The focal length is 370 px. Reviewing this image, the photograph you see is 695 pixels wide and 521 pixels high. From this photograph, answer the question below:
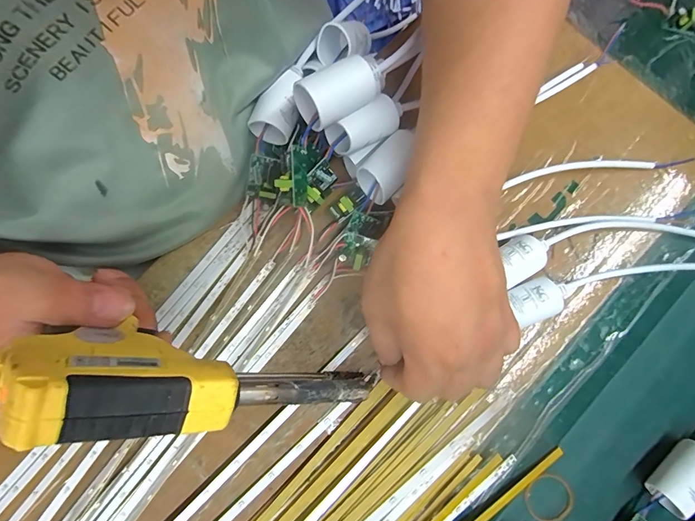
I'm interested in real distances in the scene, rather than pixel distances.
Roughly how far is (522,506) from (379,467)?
0.341ft

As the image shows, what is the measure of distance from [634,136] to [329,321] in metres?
0.274

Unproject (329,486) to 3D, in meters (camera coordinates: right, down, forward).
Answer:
(-0.011, 0.148, 0.238)

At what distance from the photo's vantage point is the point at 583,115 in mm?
295

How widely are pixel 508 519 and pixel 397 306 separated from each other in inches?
7.08

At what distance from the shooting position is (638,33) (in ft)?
1.002

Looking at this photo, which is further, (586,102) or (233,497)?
(586,102)

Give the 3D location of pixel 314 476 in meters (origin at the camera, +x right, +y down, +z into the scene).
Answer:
(-0.022, 0.144, 0.244)

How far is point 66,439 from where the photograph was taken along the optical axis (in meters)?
0.144

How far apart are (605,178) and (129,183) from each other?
34.1 cm

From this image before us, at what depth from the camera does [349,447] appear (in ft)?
0.809

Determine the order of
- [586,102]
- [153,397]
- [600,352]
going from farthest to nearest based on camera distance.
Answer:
1. [586,102]
2. [600,352]
3. [153,397]

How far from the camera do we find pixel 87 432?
147mm

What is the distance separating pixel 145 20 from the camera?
20.5 centimetres

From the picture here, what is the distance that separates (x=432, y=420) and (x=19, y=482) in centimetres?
27.8

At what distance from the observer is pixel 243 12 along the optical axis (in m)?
0.209

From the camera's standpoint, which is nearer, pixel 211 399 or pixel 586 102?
pixel 211 399

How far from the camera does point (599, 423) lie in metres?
0.248

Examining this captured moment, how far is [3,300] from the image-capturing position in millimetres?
190

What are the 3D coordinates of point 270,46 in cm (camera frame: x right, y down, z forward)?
(-4.4, -12.3, 22.3)

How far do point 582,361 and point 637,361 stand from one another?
0.131ft

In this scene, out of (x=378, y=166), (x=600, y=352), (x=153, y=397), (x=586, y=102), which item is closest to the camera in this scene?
(x=153, y=397)
